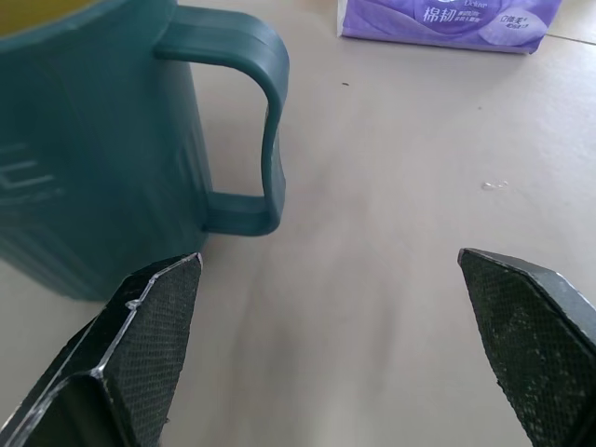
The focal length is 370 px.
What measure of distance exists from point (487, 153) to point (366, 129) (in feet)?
0.213

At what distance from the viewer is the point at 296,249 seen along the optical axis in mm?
150

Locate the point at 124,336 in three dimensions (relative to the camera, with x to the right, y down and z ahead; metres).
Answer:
(-0.029, 0.019, 0.062)

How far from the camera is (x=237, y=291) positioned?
0.452 ft

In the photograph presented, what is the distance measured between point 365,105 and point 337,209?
81 mm

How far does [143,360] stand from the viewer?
66 millimetres

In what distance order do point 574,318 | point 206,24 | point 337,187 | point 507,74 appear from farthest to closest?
point 507,74 → point 337,187 → point 206,24 → point 574,318

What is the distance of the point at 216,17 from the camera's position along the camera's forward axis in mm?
92

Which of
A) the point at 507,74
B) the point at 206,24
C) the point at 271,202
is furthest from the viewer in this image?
the point at 507,74

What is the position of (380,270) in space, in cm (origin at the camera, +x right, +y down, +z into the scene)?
(3.5, 1.9, 14.7)

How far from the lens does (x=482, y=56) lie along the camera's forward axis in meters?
0.251

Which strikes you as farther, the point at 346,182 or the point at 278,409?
the point at 346,182

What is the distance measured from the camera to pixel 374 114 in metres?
0.207

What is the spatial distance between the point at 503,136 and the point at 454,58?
8.1 centimetres

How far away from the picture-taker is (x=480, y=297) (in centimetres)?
9.1

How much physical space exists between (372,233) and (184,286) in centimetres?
9.3

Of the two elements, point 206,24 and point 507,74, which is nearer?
point 206,24

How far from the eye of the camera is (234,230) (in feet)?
0.443

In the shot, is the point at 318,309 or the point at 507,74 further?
the point at 507,74

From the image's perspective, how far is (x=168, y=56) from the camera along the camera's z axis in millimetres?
86

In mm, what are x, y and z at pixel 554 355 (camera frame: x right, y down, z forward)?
(47, 24, 65)

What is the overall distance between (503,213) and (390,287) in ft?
0.234

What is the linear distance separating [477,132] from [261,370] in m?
0.171
